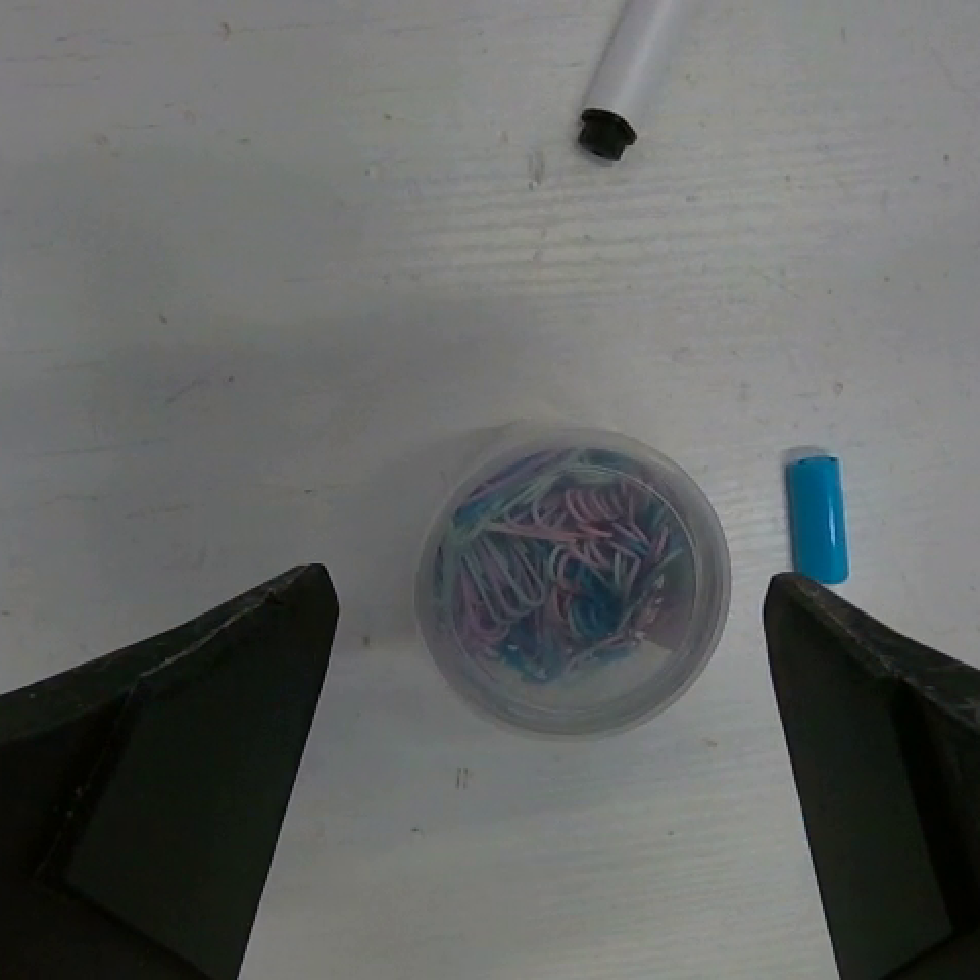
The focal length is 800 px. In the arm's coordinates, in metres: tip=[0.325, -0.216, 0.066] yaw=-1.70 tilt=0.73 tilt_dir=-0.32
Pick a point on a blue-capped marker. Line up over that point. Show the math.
Blue-capped marker: pixel (819, 535)
Spot straight below the gripper: (538, 571)
Gap right in the picture ≈ 0.074 m
Gap up in the picture ≈ -0.002 m
Picture right, in the arm's axes = (cos(yaw), sin(yaw)) = (cos(-1.70), sin(-1.70)) = (-0.129, -0.992)
Picture up, in the arm's axes = (-sin(yaw), cos(yaw)) = (0.992, -0.129)
Move = gap right × picture right + gap up × picture up = 0.074 × (-0.129, -0.992) + (-0.002) × (0.992, -0.129) = (-0.012, -0.073) m
Target = tip + move = (0.325, -0.216) + (-0.012, -0.073) = (0.313, -0.289) m
Distance to move = √((-0.012)² + (-0.073)²) = 0.074 m
Lined up already (within 0.02 m)? 0.074 ≥ 0.02, so no
